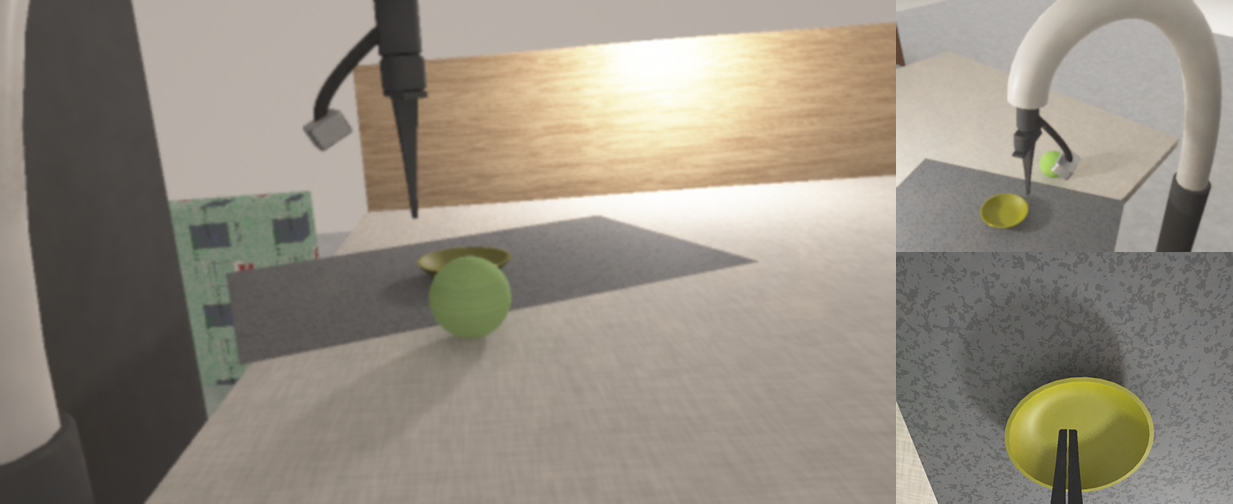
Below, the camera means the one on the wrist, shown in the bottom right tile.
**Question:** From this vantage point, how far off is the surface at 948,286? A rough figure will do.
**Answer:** Somewhere near 150mm.

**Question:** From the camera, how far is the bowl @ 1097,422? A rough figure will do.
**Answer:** The bowl @ 1097,422 sits about 192mm away.

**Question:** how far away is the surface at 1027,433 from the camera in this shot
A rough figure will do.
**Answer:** Maybe 190mm.

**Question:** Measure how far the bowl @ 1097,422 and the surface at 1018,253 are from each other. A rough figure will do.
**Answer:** I get 122mm.

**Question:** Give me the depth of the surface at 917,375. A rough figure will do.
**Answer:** Roughly 176mm.

